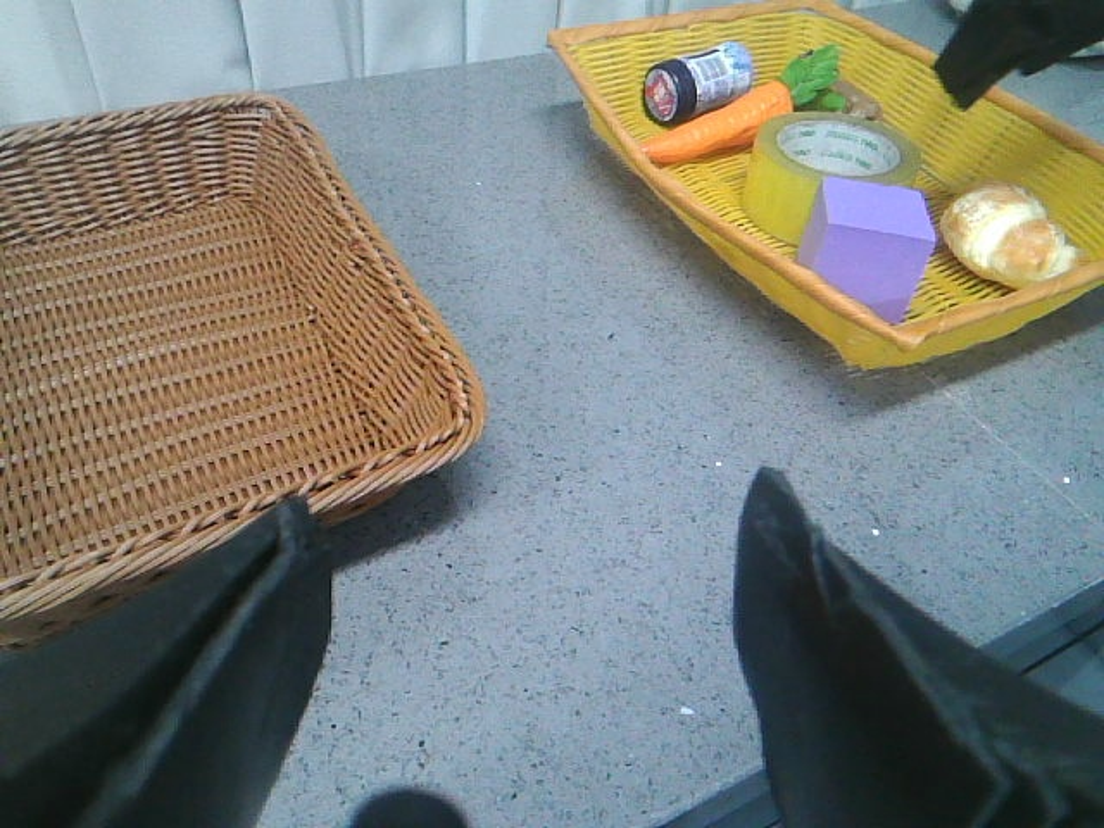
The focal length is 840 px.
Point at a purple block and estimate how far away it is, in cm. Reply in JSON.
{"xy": [868, 240], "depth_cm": 47.4}
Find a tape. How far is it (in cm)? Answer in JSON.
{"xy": [802, 147], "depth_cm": 59.0}
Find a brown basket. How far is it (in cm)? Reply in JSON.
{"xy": [225, 349], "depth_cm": 45.4}
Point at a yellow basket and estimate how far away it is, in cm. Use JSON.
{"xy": [1003, 138], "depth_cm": 62.1}
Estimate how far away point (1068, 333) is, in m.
0.534
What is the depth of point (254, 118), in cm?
54.3
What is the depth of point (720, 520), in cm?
41.0
